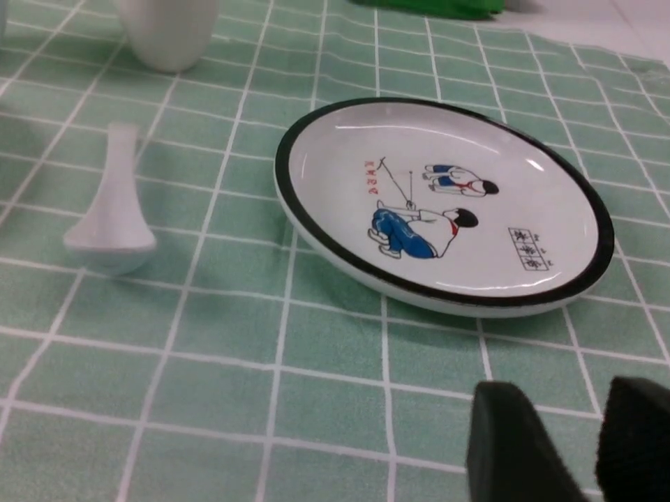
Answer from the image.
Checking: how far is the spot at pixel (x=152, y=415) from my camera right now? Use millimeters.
245
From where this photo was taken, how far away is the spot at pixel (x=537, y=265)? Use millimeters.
342
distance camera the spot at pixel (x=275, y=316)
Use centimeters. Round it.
29
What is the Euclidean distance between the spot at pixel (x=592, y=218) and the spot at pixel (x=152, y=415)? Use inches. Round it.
10
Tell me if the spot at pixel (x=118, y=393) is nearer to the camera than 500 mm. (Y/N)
Y
